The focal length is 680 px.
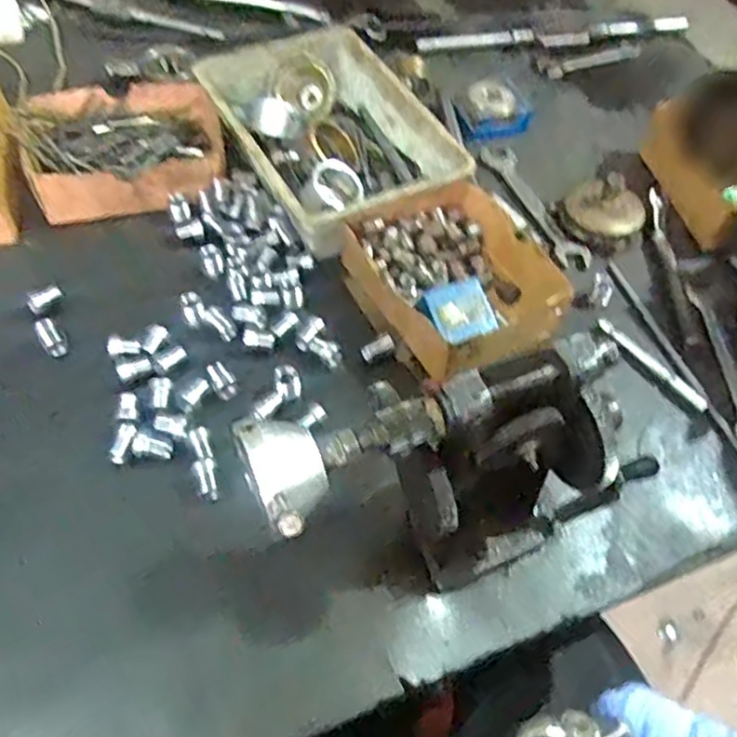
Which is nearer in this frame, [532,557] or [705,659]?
[532,557]

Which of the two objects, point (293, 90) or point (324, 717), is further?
point (293, 90)

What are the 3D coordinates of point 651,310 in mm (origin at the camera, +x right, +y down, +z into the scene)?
(250, -51, 597)

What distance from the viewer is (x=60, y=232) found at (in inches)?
23.88

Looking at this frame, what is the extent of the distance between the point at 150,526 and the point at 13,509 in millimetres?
93

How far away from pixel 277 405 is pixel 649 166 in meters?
0.50

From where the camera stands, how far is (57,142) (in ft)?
2.04

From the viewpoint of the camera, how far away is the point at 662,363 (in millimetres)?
564

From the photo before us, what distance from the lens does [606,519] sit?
482mm

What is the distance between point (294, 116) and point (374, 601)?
0.44m

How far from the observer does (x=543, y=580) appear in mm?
456

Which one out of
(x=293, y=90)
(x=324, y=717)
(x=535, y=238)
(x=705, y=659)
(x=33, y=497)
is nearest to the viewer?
(x=324, y=717)

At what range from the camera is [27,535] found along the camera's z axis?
440 millimetres

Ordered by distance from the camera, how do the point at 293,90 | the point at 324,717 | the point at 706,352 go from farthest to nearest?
the point at 293,90 > the point at 706,352 > the point at 324,717

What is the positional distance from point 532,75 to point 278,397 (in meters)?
0.58

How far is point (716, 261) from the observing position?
64.7 cm

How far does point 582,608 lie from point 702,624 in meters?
0.75

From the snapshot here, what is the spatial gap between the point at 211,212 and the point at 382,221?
0.519ft

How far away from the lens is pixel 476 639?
0.43m

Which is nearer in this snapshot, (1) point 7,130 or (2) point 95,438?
(2) point 95,438

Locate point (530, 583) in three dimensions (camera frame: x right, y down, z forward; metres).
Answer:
(0.109, 0.144, 0.453)

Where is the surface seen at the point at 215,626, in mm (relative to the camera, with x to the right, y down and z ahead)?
(-94, 159, 417)

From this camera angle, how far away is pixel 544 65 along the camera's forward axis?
32.64 inches
